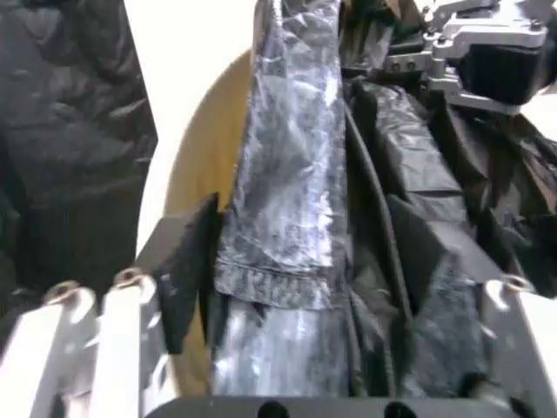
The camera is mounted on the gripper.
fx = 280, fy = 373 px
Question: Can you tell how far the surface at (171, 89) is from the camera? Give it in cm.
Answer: 42.5 cm

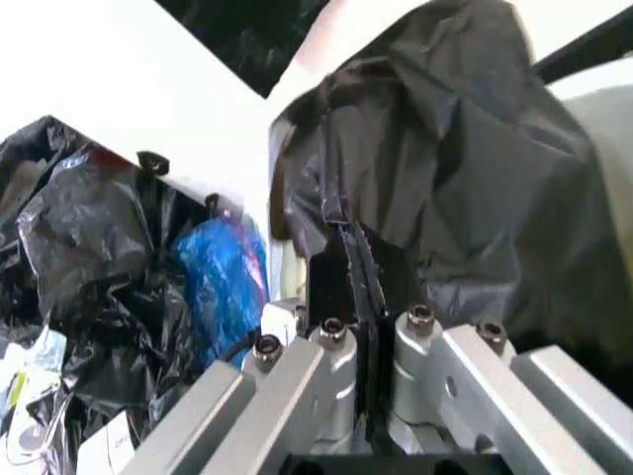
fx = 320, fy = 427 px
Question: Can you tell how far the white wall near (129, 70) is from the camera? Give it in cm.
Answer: 49.3 cm

